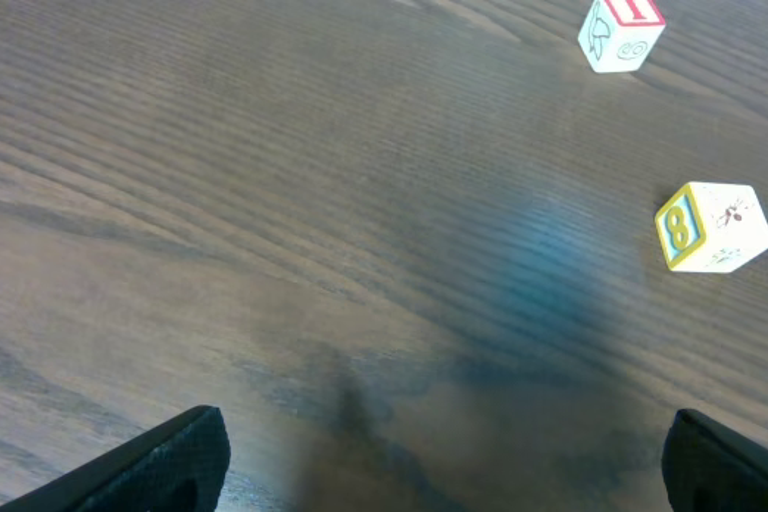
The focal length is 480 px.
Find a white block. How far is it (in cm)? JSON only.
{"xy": [623, 27], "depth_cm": 24.3}
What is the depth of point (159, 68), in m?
0.225
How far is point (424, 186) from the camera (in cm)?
21.7
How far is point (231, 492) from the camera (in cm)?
15.3
